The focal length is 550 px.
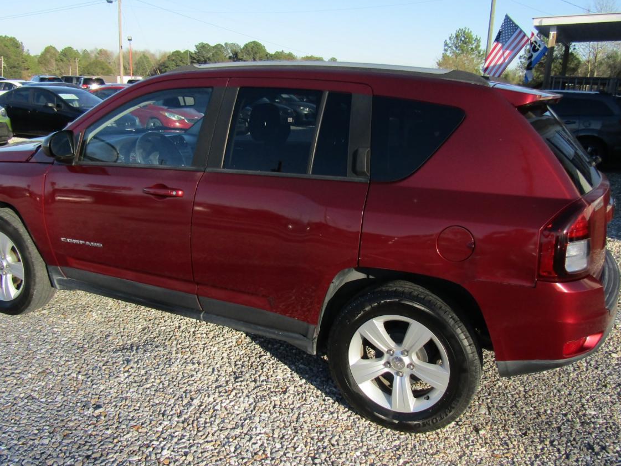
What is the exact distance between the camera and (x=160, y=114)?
151 inches

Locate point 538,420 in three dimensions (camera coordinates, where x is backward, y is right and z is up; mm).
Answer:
(-3062, 1270, -1044)

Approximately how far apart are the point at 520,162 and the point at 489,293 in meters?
0.64

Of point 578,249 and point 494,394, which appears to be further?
point 494,394

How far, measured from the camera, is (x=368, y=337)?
2917 millimetres

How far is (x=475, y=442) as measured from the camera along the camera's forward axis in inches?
114

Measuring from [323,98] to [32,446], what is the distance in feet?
7.71

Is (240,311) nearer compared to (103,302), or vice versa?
(240,311)

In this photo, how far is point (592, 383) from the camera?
3432mm

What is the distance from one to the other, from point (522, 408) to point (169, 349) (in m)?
2.28

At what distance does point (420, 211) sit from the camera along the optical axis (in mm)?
2667

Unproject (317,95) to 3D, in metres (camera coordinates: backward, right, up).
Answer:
(-3.05, 0.04, 0.77)

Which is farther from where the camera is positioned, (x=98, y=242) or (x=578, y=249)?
(x=98, y=242)

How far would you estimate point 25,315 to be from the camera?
414 cm

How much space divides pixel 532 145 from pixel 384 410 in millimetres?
1567

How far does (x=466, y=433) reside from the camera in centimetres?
296

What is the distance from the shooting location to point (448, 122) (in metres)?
2.77

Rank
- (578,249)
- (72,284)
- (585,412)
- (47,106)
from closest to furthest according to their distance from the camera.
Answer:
(578,249), (585,412), (72,284), (47,106)

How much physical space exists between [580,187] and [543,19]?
47.8 ft

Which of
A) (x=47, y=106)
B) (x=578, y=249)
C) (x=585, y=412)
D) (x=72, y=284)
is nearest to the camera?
(x=578, y=249)

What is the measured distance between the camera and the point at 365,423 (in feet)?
10.0

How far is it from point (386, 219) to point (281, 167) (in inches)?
28.2

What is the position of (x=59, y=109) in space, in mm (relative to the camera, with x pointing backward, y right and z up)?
(-13702, -6312, 3094)
